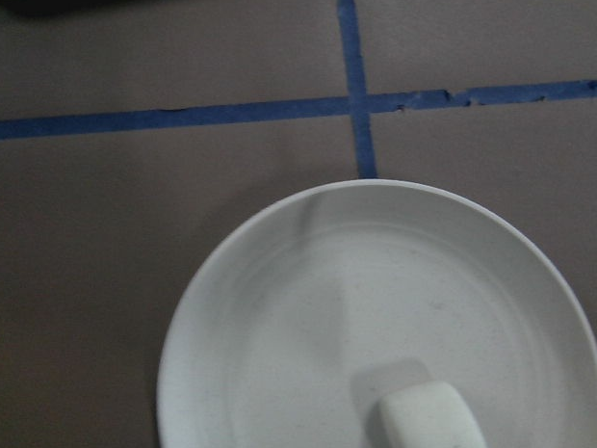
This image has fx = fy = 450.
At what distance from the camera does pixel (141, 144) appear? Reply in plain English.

I'd estimate 234 millimeters.

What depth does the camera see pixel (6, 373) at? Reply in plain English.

Roughly 222 millimeters.

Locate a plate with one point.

(278, 332)

